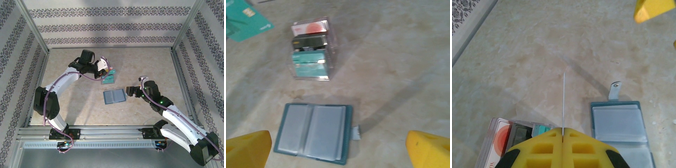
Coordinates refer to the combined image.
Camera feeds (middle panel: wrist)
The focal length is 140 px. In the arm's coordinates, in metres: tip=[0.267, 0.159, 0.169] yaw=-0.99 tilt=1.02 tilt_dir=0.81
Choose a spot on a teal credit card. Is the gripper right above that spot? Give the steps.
Teal credit card: pixel (247, 19)
Where the gripper would land: (372, 153)
Error right in the picture ≈ -0.103 m
Error up in the picture ≈ 0.133 m
Picture right, in the arm's axes = (cos(yaw), sin(yaw)) = (cos(-0.99), sin(-0.99)) = (0.549, -0.836)
Picture up, in the arm's axes = (-sin(yaw), cos(yaw)) = (0.836, 0.549)
Move = error right · picture right + error up · picture up = -0.103 · (0.549, -0.836) + 0.133 · (0.836, 0.549) = (0.055, 0.159) m
New position = tip + move = (0.267, 0.159) + (0.055, 0.159) = (0.322, 0.318) m
Length of the move = √(0.055² + 0.159²) = 0.168 m
Lined up (within 0.02 m)? 0.168 ≥ 0.02, so no
